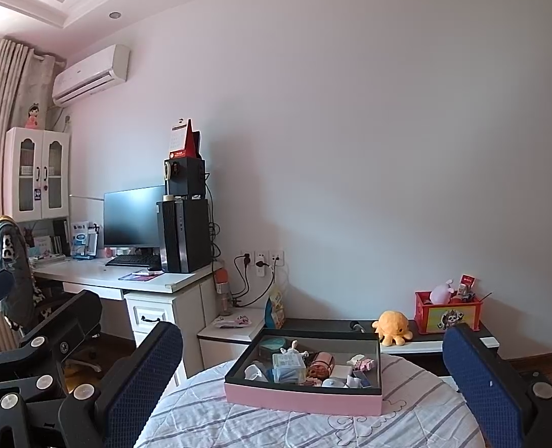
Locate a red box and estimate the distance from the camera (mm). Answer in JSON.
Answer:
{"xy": [448, 313], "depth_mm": 1308}

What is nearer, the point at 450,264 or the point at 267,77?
the point at 450,264

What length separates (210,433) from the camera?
41.5 centimetres

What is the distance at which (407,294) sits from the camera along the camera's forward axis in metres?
1.554

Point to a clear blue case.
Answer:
[288, 366]

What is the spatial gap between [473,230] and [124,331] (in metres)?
2.486

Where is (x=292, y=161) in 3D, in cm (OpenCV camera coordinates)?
(8.8, -34.3, 168.5)

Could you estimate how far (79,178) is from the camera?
7.096ft

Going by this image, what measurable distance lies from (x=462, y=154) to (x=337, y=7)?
1174 mm

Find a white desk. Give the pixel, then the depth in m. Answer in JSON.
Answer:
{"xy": [121, 286], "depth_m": 1.384}

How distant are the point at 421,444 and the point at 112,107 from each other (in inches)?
100.71

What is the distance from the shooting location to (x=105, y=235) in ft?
6.138

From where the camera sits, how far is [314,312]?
1695 millimetres

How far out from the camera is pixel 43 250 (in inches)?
78.99

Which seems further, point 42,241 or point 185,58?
point 42,241

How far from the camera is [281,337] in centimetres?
71.7

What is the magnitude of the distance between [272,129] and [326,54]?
1.810 ft

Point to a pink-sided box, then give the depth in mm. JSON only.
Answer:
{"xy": [301, 399], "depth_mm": 471}

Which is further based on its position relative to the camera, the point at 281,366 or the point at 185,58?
the point at 185,58

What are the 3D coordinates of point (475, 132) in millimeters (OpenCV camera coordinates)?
(1078, -525, 1410)

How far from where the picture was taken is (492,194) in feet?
4.598

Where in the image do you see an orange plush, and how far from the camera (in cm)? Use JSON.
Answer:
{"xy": [392, 326], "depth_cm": 130.7}
